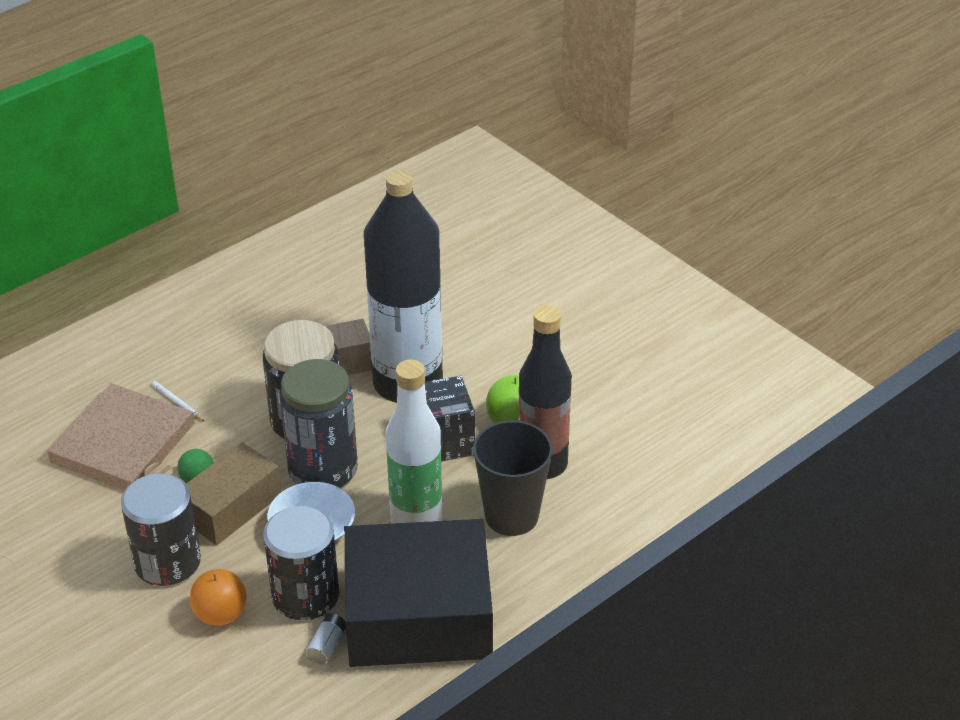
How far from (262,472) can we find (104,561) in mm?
201

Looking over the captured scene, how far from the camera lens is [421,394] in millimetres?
1796

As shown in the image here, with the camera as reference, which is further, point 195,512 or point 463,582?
point 195,512

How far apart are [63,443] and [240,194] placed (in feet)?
6.169

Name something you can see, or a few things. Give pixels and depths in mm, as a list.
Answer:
- pen [175, 399]: 2076 mm
- box [417, 592]: 1759 mm

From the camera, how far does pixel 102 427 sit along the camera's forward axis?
2.020 metres

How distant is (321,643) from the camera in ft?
5.814

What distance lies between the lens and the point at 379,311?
6.534 feet

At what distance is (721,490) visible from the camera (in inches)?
77.52

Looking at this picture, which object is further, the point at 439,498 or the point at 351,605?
the point at 439,498

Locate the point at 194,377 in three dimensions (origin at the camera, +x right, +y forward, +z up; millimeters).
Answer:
(-358, 2116, -22)

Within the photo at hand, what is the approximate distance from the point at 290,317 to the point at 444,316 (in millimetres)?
201

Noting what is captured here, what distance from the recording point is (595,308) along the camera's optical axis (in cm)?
221.2

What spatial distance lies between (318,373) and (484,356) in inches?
11.90

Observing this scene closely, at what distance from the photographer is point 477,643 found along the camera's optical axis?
176.9cm

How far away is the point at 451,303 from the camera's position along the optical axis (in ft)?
7.286

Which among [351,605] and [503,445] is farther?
[503,445]

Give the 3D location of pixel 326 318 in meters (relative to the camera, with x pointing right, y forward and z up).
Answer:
(-0.200, 2.199, 0.054)
